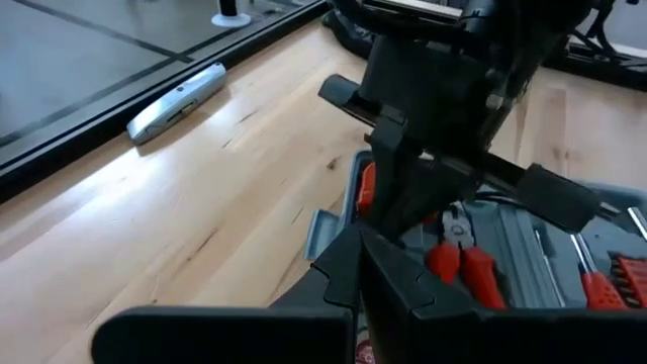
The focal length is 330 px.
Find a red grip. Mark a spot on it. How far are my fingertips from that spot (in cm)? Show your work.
Where the fingertips would meet: at (356, 242), depth ≈ 11.0 cm
Red grip: at (477, 274), depth ≈ 21.1 cm
Forward = object depth − fingertip depth = 21.1 − 11.0 = 10.1 cm
Right of the fingertips ≈ 8.8 cm
Down from the fingertips ≈ 3.9 cm
Total distance = √(forward² + right² + down²) = √(10.1² + 8.8² + 3.9²) = 14.0 cm
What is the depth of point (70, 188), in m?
0.276
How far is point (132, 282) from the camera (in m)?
0.221
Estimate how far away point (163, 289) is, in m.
0.218
